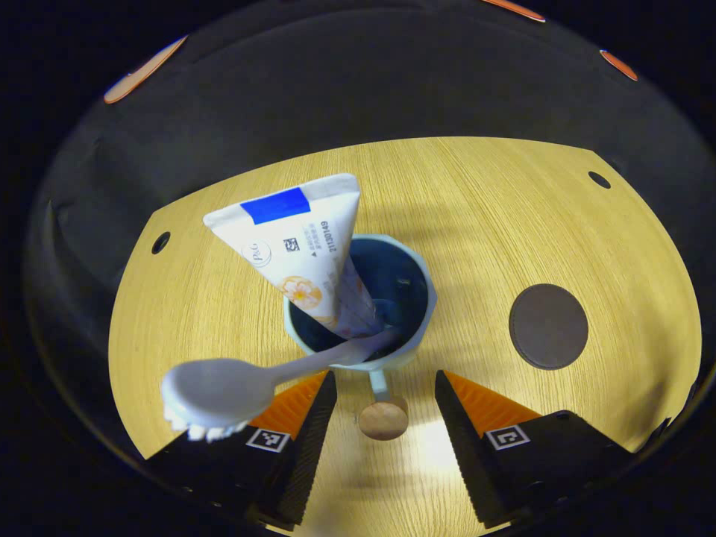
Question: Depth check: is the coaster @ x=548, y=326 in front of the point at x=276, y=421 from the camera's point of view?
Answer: No

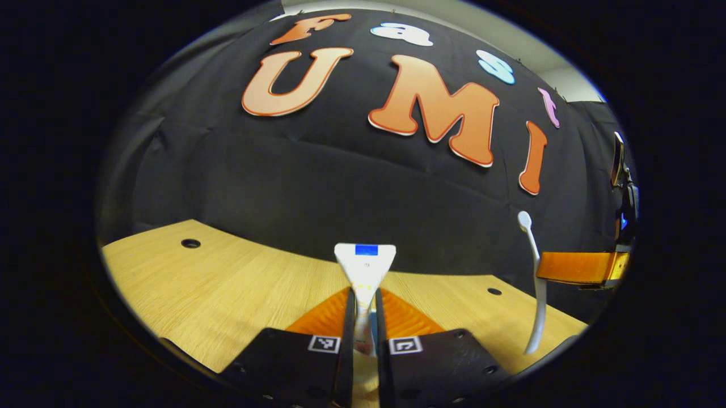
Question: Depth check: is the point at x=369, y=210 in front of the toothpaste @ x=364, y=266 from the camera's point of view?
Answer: No

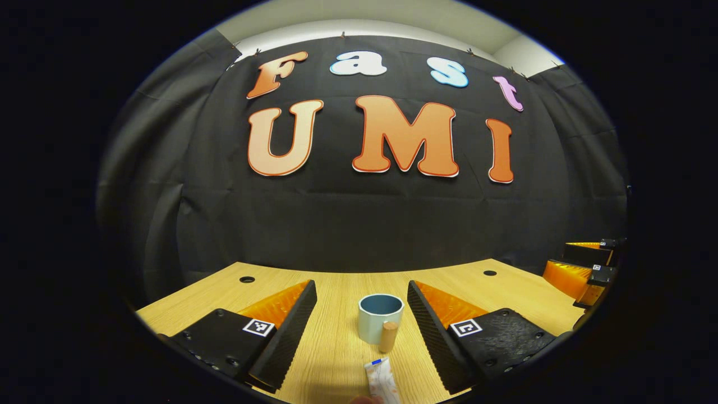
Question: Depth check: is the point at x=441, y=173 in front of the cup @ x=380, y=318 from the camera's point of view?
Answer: No

